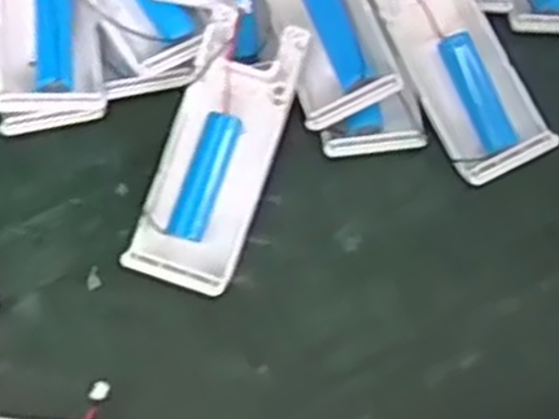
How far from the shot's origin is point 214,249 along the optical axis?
0.355 meters

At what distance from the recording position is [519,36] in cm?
37.5

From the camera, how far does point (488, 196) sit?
36.0cm

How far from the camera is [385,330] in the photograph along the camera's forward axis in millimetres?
348

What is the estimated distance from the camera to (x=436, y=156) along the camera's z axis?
365mm

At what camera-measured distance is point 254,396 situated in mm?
347

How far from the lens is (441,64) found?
0.368 metres

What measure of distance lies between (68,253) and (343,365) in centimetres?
11.3

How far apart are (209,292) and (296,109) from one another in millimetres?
77

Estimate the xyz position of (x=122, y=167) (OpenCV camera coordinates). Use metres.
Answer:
(-0.062, -0.017, 0.374)

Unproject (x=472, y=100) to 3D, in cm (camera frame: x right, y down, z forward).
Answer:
(7.6, -4.3, 36.2)

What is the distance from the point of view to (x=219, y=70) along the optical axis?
14.20 inches

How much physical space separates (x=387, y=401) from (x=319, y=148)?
98 mm

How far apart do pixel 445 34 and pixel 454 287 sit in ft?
0.341

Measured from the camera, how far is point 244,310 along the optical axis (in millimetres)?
353

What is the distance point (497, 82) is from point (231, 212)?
118 millimetres

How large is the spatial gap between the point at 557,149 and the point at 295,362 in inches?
5.15

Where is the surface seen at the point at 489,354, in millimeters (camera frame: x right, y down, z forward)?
(78, 53, 346)
